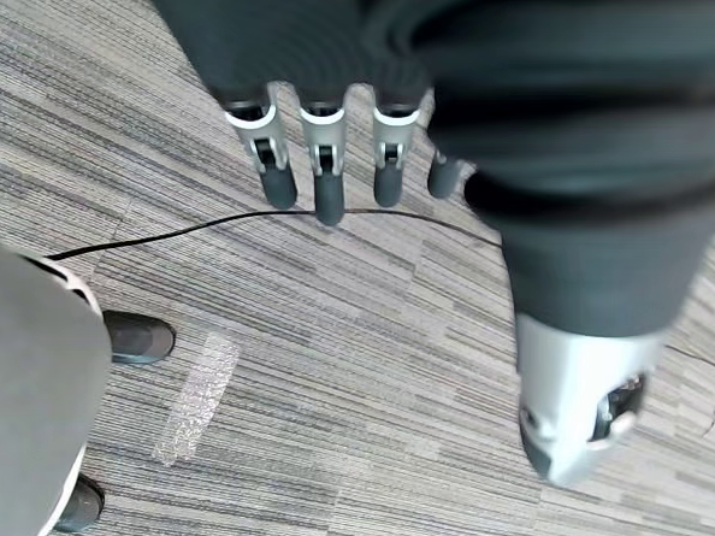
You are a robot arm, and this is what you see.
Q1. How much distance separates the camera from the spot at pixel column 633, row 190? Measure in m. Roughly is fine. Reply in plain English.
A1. The scene depth at the spot at pixel column 633, row 190 is 0.05 metres.

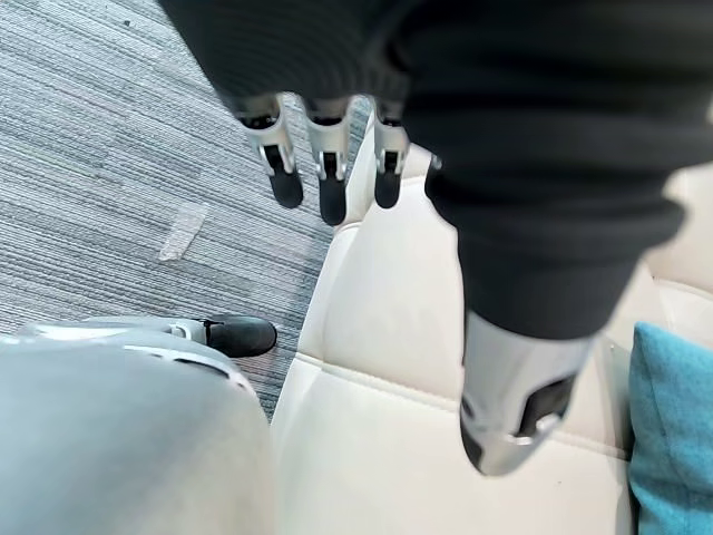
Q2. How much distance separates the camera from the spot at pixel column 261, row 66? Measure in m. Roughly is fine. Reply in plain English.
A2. The scene depth at the spot at pixel column 261, row 66 is 0.06 metres.

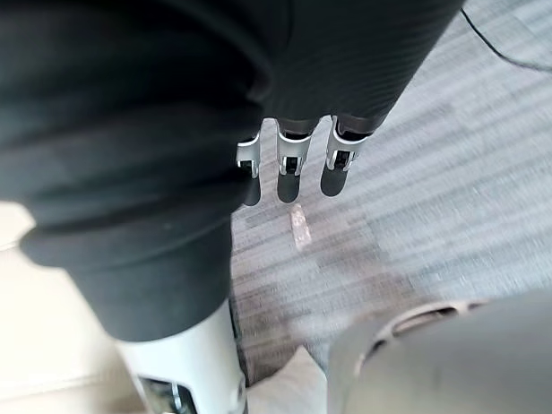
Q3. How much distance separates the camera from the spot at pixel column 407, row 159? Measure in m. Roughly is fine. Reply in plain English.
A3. The scene depth at the spot at pixel column 407, row 159 is 0.56 metres.

